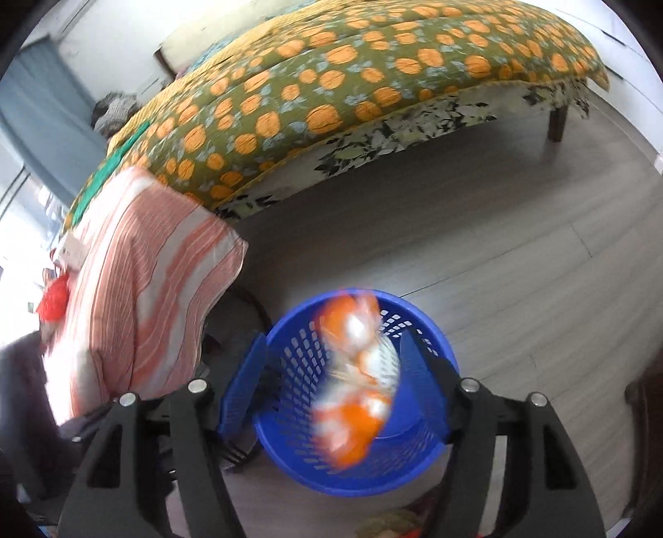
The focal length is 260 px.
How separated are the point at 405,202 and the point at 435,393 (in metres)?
0.635

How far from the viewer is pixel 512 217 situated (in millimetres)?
515

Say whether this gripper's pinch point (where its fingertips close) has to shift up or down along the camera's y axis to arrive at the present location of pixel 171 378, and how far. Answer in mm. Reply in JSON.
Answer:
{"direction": "down", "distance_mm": 97}

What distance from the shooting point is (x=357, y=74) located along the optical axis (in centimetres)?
30.5

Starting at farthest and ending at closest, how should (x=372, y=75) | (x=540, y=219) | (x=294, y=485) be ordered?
(x=540, y=219)
(x=294, y=485)
(x=372, y=75)

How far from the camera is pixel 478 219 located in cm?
54.8

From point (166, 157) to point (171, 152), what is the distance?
16 millimetres

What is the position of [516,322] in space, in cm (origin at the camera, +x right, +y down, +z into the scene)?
(38.7, 10.0, 42.4)

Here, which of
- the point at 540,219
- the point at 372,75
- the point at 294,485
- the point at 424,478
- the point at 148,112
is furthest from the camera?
the point at 148,112

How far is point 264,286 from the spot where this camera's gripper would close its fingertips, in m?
0.590

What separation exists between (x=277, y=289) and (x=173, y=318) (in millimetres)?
385

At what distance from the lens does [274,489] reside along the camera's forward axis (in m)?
0.442

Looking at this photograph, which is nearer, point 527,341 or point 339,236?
point 527,341

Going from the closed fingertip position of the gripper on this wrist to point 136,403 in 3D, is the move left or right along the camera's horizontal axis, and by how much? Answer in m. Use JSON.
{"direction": "left", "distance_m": 0.066}

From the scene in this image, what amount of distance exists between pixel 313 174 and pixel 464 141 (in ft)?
1.746

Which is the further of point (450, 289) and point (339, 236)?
point (339, 236)

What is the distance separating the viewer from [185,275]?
13.87 inches

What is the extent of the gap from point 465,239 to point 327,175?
14.03 inches

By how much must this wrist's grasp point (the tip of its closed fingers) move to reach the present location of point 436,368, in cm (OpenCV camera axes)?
(3.9, -0.1, -4.3)

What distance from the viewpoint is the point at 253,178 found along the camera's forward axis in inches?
16.75

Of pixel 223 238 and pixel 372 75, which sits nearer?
pixel 372 75

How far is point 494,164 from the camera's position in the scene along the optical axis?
592 millimetres

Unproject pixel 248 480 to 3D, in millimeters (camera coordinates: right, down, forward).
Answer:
(-214, 532, 470)

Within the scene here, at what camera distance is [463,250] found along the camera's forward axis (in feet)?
1.750

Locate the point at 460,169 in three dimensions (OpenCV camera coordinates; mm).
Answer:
(378, -308, 628)

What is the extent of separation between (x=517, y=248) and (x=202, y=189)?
0.689 meters

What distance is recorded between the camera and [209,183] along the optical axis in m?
0.405
